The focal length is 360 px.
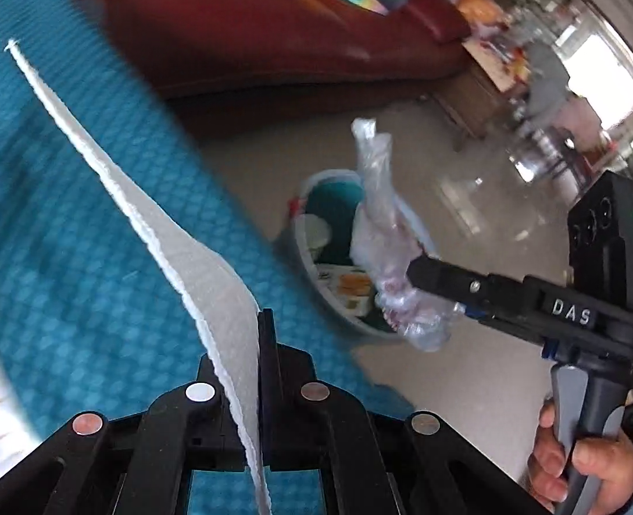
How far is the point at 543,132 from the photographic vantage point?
274.3 cm

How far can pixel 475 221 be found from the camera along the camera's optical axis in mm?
1542

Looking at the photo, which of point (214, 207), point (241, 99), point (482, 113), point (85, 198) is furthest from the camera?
point (482, 113)

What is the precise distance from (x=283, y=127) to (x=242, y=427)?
1.140 m

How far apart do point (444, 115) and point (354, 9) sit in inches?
47.16

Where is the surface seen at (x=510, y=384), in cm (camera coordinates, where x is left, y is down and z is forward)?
(-75.9, 48.5, 116.5)

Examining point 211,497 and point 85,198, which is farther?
point 85,198

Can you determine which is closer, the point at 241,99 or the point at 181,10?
the point at 181,10

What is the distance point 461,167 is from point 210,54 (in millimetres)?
1545

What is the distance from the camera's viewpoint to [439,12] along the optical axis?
50.40 inches

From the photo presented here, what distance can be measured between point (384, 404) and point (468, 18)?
1.839 meters

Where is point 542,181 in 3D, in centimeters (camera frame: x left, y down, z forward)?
(-202.4, -60.3, 265.5)

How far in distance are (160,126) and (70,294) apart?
0.528 ft

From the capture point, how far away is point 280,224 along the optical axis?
919 mm

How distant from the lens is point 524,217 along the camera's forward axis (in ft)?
6.479

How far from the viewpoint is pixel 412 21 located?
1.219 metres

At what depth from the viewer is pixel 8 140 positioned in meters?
0.180

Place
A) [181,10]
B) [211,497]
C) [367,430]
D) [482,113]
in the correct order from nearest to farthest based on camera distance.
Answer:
[367,430] → [211,497] → [181,10] → [482,113]

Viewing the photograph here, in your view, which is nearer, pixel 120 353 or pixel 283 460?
pixel 283 460

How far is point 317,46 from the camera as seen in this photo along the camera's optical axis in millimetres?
715

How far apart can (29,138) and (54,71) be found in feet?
0.294

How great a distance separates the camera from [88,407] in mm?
154

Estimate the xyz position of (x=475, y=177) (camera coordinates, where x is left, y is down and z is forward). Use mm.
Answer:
(-885, -414, 1789)
